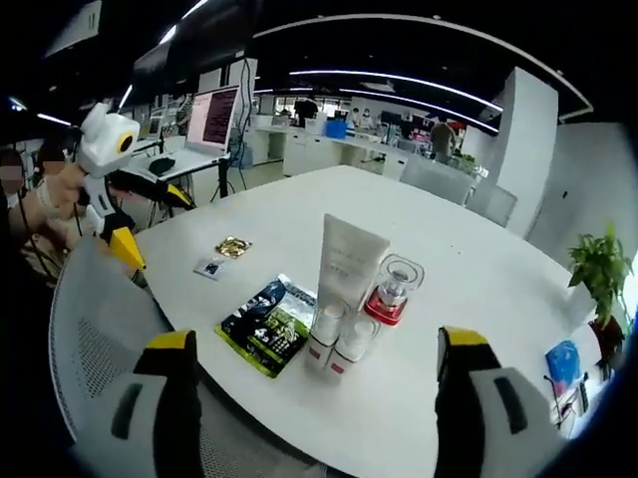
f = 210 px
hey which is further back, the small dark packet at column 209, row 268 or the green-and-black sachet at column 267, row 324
small dark packet

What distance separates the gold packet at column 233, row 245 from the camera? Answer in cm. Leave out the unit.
43.1

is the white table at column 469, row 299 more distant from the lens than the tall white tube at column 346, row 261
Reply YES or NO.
YES

